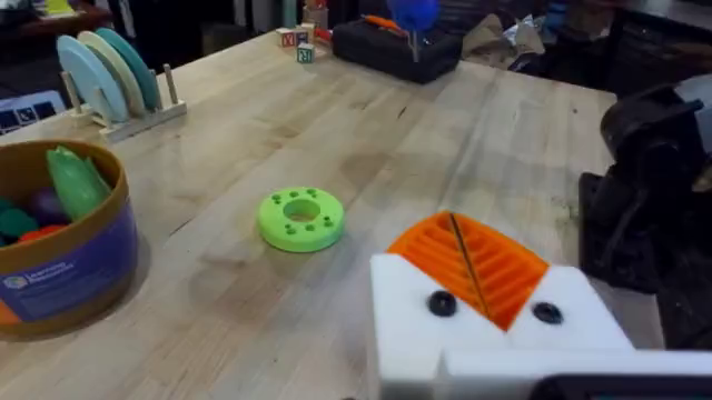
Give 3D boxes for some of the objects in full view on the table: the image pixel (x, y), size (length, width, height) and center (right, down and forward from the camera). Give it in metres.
green ring: [297, 219]; [0.085, 0.082, 0.022]; [-0.055, 0.023, 0.417] m

